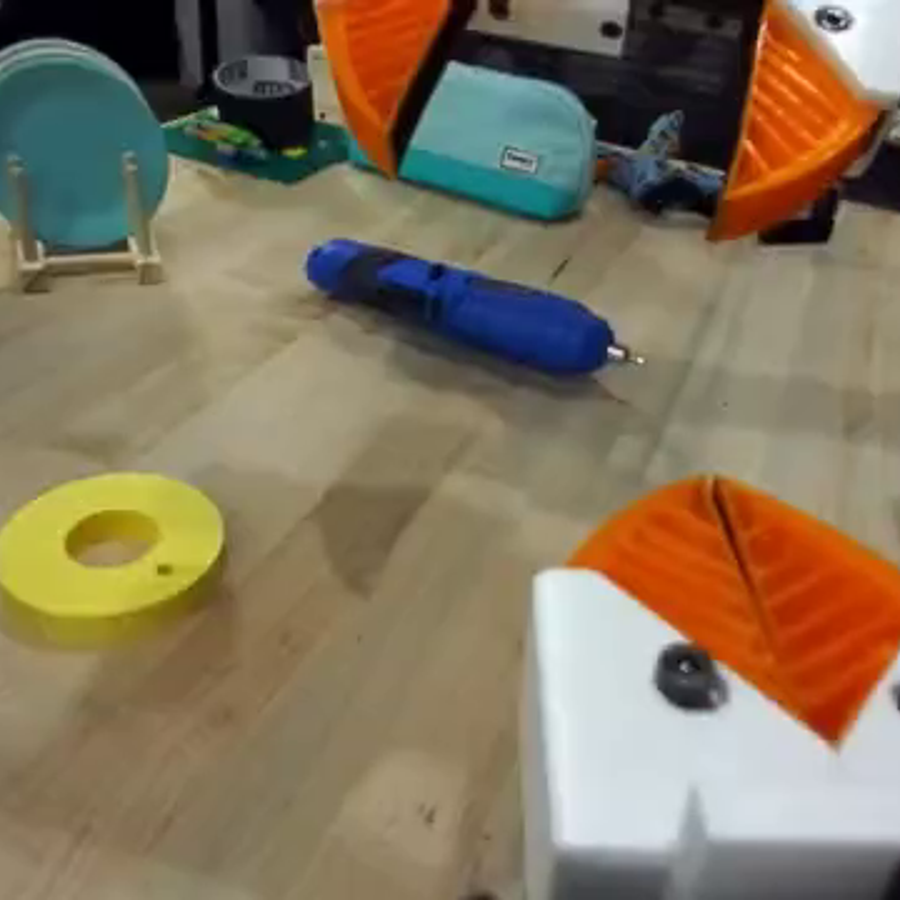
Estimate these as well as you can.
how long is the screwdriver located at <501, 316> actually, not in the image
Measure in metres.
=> Around 0.223 m long.
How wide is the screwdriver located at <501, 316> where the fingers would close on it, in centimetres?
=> Best guess: 4.3 cm.
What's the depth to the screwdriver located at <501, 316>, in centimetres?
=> About 54.4 cm from the camera.
